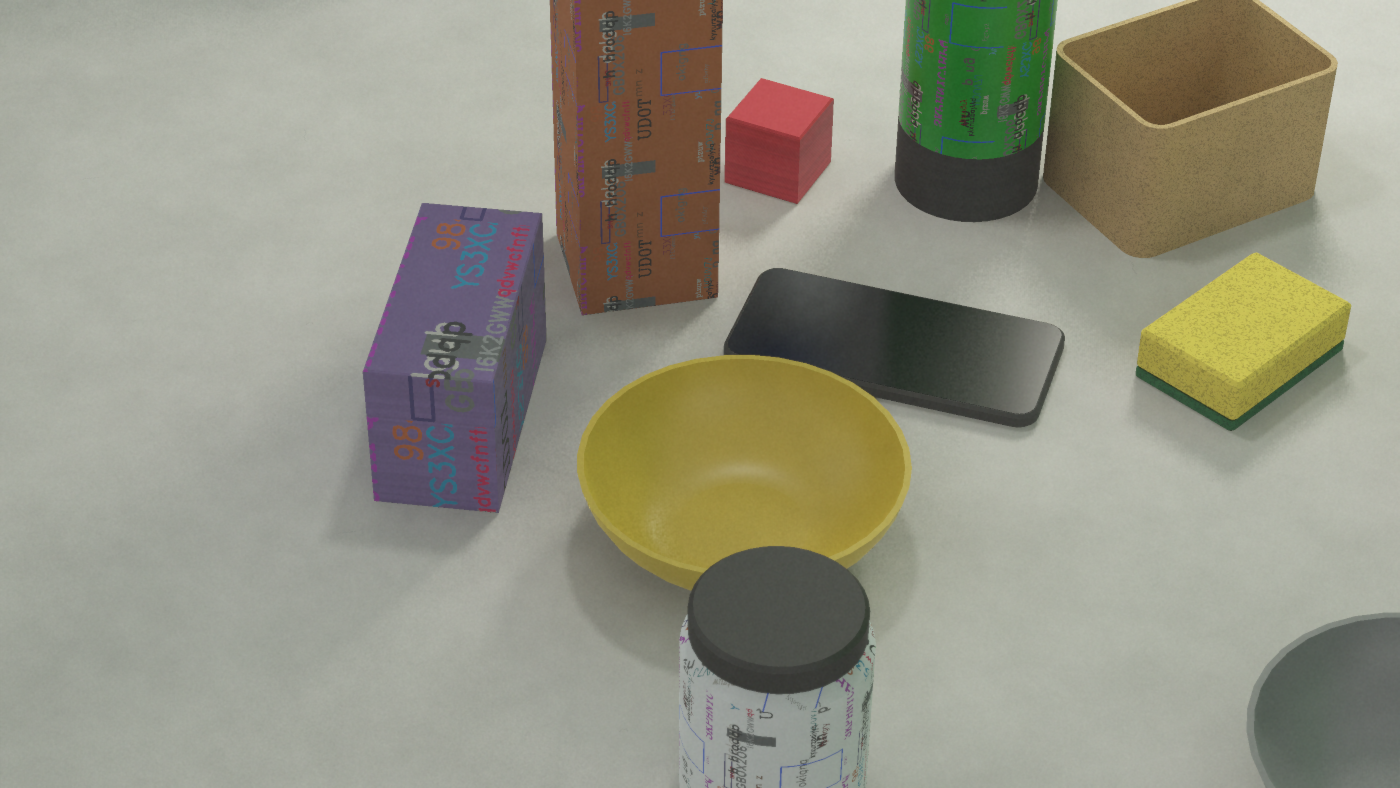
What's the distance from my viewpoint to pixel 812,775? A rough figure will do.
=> 111 cm.
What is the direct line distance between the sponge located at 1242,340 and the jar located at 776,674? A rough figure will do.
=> 38 cm.
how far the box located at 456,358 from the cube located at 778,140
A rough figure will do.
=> 28 cm.
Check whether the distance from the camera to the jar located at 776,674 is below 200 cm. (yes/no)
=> Yes.
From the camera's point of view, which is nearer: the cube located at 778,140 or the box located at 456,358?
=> The box.
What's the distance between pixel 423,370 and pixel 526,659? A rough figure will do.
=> 14 cm.
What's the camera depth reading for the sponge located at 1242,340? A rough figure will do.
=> 135 cm.
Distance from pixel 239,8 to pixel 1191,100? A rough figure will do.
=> 54 cm.
